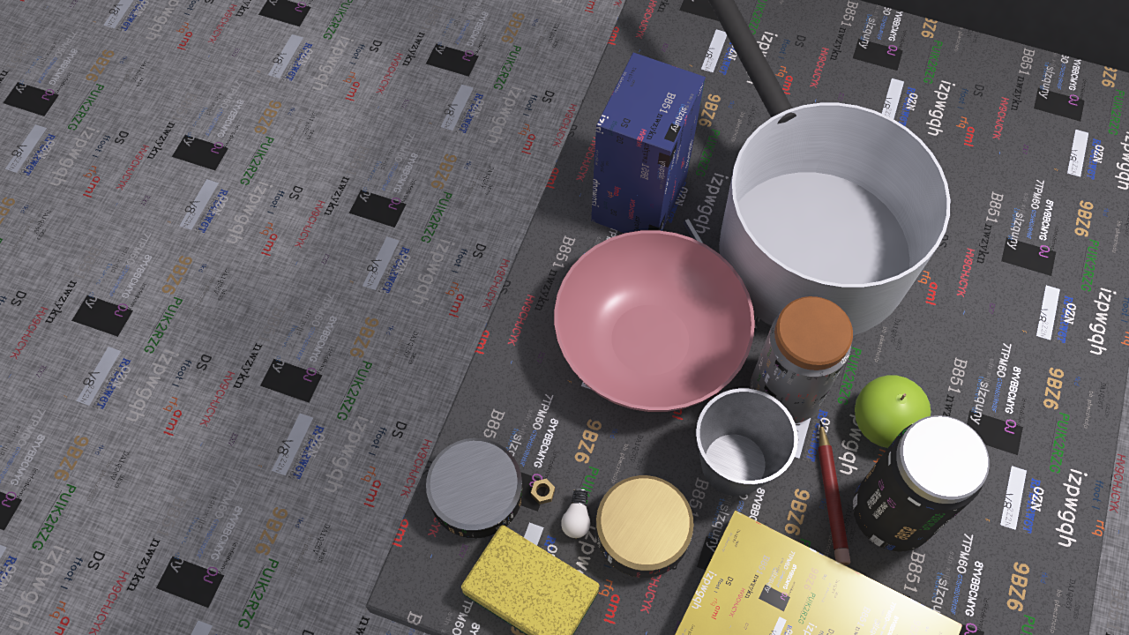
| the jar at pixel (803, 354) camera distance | 94.3 cm |
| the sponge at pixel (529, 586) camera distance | 96.8 cm |
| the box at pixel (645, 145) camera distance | 100.6 cm |
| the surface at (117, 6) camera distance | 230.1 cm |
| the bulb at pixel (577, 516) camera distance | 99.7 cm |
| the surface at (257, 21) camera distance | 228.6 cm |
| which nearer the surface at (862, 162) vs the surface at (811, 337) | the surface at (811, 337) |
